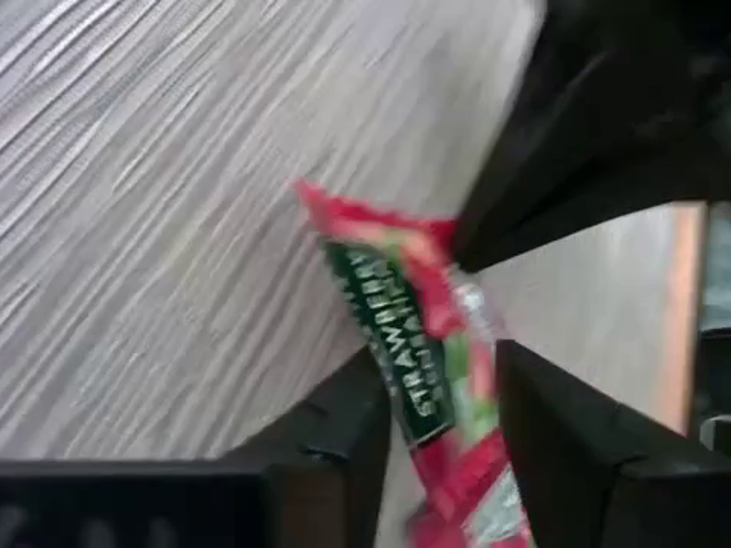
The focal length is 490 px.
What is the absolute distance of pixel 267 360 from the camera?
0.367 feet

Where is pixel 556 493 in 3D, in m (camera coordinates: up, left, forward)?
(-0.034, -0.029, 0.072)

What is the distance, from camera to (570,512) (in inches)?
2.69

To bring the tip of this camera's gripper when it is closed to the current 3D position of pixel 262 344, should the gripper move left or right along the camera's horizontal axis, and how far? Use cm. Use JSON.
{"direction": "left", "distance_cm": 4.2}

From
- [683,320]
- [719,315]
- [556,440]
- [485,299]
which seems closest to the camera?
[556,440]

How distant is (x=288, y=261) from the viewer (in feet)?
0.387

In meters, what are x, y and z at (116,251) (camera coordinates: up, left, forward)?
(0.004, 0.046, 0.095)

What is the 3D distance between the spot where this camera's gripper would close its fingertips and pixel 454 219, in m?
0.052

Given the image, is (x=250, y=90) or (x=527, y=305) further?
(x=527, y=305)

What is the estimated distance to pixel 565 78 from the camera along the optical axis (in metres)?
0.110

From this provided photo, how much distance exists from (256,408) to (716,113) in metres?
0.123

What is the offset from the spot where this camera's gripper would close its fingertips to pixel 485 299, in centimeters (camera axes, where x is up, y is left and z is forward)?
(1.2, -2.0, 5.4)

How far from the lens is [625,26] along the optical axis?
0.099 meters

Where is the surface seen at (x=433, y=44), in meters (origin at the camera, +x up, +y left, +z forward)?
(0.075, -0.022, 0.161)

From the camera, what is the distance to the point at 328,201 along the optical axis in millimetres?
123

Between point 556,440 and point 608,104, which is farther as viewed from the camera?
point 608,104

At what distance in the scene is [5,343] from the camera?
84mm

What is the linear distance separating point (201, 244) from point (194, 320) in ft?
0.052

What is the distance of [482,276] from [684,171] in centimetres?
6.7

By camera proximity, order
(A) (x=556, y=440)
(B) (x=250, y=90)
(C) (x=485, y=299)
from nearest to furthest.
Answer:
1. (A) (x=556, y=440)
2. (B) (x=250, y=90)
3. (C) (x=485, y=299)

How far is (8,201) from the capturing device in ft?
0.283

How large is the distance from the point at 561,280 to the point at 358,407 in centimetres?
15.0

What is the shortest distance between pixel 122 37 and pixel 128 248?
42 millimetres

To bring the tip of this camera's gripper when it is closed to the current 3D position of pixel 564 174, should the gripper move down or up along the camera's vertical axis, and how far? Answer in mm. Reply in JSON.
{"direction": "up", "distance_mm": 46}

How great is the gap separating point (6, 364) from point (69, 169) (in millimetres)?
35

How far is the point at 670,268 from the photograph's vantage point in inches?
10.98
